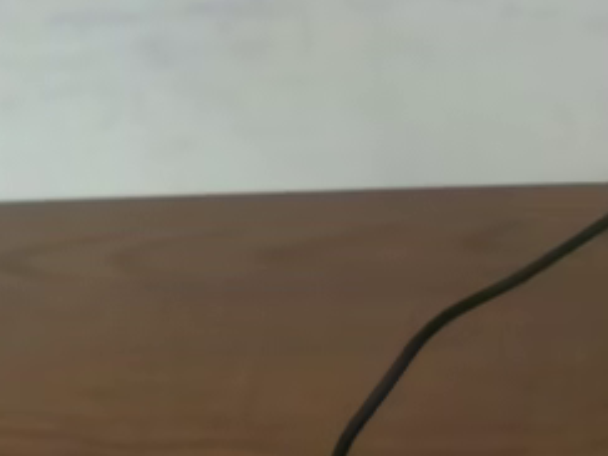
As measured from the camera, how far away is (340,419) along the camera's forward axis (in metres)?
0.379

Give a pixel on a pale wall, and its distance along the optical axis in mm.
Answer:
[312,13], 577 mm

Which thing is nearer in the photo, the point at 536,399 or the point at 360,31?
the point at 536,399

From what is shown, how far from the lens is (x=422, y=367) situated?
0.408m

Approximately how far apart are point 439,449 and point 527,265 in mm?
172

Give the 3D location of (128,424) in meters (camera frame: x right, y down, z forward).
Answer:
(-0.086, 0.098, 0.398)

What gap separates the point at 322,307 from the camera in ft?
1.559

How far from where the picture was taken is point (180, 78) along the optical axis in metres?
0.610

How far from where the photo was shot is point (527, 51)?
565mm

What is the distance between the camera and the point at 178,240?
0.584m

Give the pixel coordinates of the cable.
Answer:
(377, 394)

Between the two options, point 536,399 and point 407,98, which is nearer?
point 536,399

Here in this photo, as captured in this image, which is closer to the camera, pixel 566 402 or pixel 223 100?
pixel 566 402

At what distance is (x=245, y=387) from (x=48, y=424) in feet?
0.328

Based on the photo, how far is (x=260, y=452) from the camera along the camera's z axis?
0.366 metres

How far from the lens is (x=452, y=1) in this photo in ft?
1.833

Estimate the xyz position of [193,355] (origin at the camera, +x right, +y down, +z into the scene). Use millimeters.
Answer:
(-60, 71, 446)

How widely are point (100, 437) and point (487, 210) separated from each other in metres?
0.306

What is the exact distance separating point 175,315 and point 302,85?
205 millimetres
